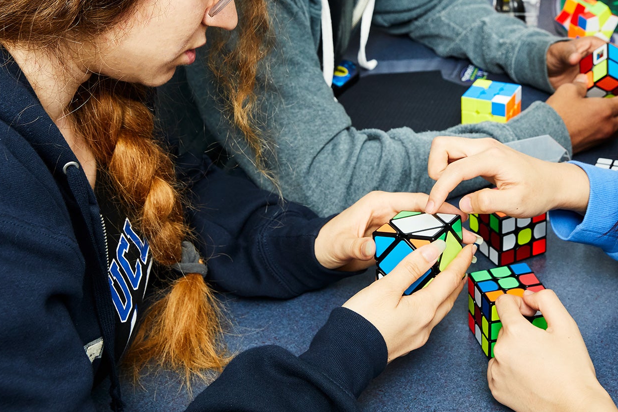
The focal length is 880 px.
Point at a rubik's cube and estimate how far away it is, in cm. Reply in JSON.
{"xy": [490, 294], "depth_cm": 68.3}
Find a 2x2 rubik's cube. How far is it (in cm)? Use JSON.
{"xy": [587, 18], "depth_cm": 112.0}
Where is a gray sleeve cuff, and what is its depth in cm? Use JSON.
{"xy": [541, 125], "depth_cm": 91.2}
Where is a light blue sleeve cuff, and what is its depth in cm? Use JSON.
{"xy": [598, 209], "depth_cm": 75.5}
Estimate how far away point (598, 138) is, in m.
0.936
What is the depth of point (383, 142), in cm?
87.1
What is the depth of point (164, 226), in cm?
74.4
